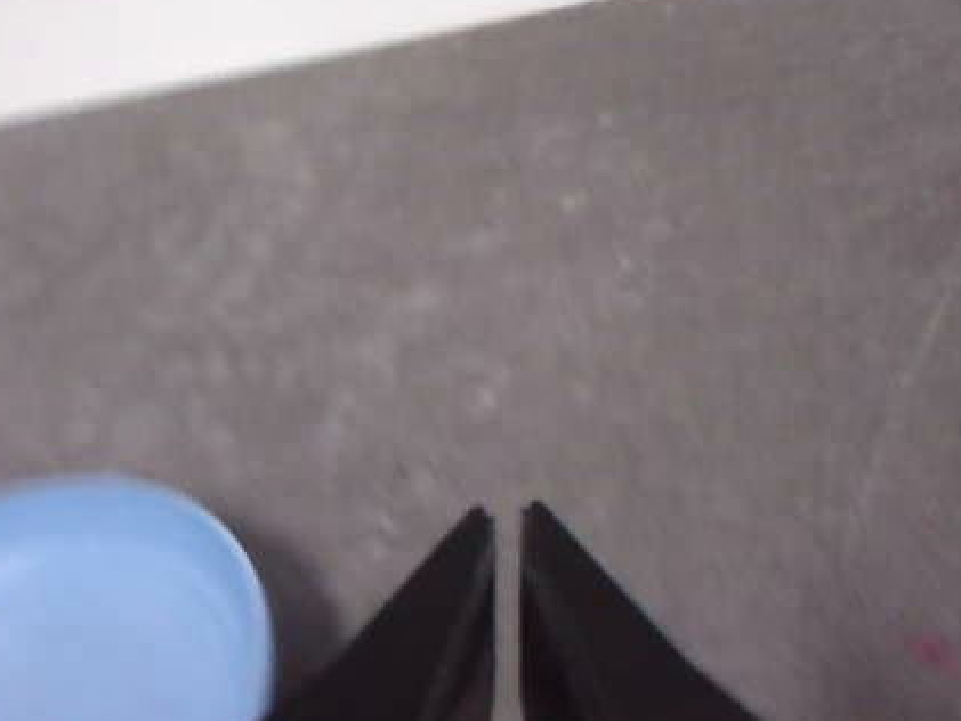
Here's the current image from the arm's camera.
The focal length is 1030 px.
Prompt: On the wrist camera, does the arm need to shift up or down to be pointed dead at the blue plate seen at (3, 653)?
Response: down

Prompt: The blue plate seen at (3, 653) sits on which side of the fingers, left or right?
Response: left

Prompt: If the gripper moves 20 cm in the direction it points, is it still short of the blue plate seen at (3, 653), or not? Answer yes or no.
Response: no

